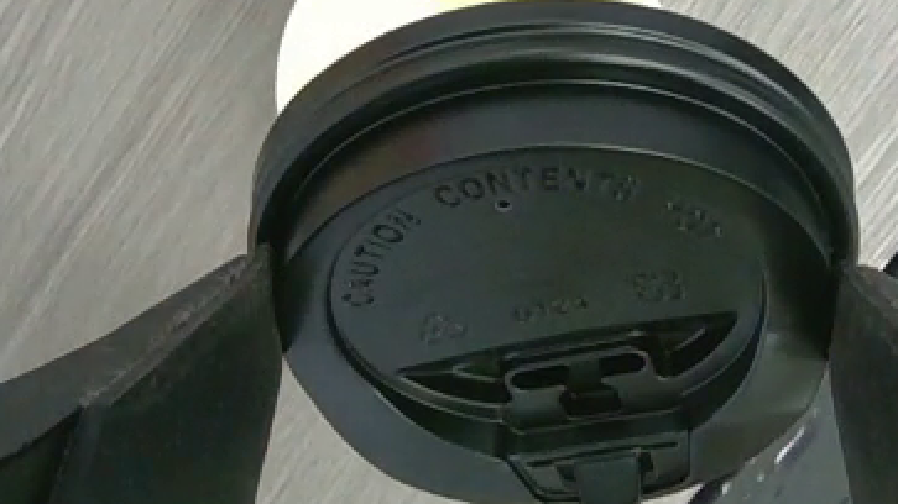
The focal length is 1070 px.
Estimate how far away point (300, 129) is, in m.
0.134
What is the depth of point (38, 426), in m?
0.084
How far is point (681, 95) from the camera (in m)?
0.129
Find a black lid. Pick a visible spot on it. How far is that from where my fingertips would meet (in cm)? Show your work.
Where the fingertips would meet: at (550, 275), depth ≈ 14.9 cm
Black lid: at (557, 226), depth ≈ 13.2 cm
Forward = object depth - fingertip depth = 13.2 - 14.9 = -1.7 cm
Right of the fingertips ≈ 0.1 cm
Down from the fingertips ≈ -0.8 cm
Total distance = sqrt(forward^2 + right^2 + down^2) = sqrt((-1.7)^2 + 0.1^2 + (-0.8)^2) = 1.9 cm
